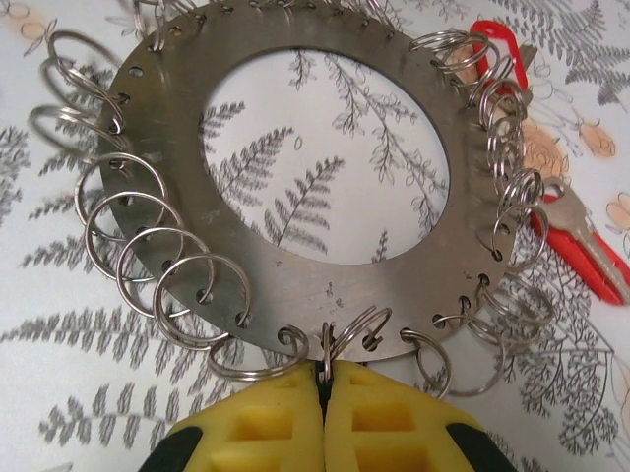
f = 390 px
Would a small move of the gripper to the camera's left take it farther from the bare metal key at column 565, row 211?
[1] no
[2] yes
2

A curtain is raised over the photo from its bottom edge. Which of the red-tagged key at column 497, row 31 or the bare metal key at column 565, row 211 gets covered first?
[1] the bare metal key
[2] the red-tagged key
1

